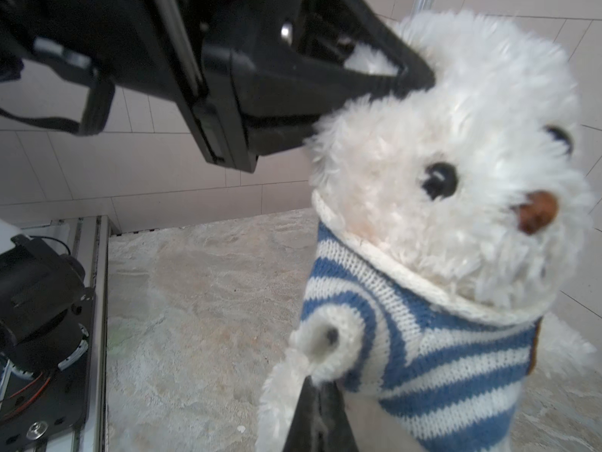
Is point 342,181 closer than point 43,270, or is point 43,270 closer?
point 342,181

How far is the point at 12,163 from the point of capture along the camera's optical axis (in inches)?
18.52

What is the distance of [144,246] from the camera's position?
51.8 centimetres

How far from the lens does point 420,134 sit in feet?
0.311

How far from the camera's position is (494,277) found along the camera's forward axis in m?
0.078

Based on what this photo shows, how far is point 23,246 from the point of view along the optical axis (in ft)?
0.849

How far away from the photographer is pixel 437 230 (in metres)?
0.087

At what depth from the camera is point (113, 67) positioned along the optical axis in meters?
0.105

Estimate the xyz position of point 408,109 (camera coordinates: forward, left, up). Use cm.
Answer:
(9.9, -4.1, 4.1)

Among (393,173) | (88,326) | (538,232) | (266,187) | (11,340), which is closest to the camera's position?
(538,232)

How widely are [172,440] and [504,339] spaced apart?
0.342 meters

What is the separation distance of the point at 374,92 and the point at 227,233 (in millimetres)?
521

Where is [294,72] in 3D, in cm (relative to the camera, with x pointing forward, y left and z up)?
(9.1, 0.2, 4.8)

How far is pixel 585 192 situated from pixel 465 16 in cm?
8.2

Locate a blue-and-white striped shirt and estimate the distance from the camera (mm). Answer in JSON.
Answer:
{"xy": [435, 345], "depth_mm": 87}

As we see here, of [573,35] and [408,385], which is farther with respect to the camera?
[573,35]

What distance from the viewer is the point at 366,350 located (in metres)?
0.083

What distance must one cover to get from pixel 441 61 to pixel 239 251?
488mm
